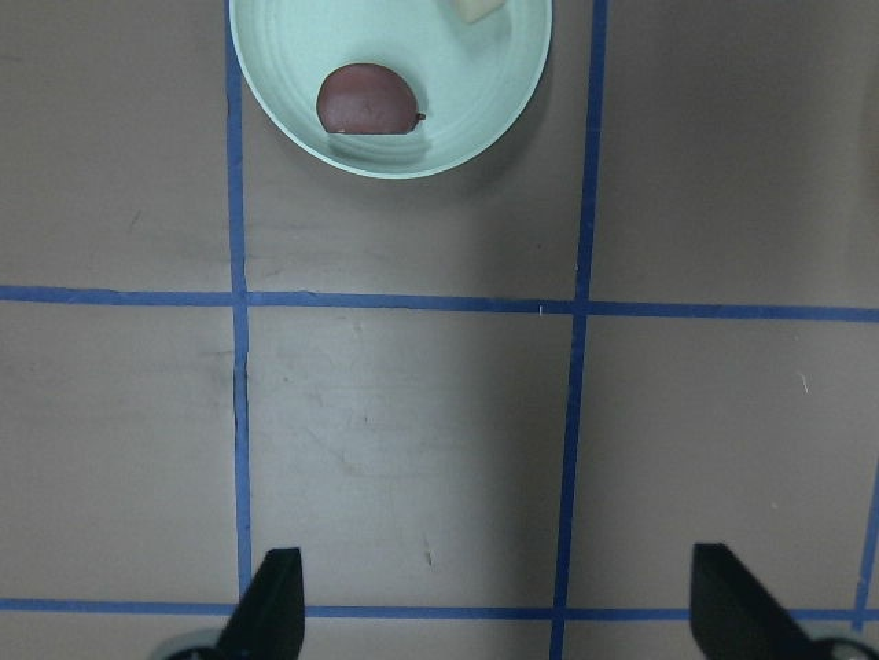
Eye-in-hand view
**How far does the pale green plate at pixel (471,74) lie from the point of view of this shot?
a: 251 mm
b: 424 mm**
b

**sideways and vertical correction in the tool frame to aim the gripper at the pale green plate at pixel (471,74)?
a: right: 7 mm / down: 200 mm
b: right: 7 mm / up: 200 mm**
b

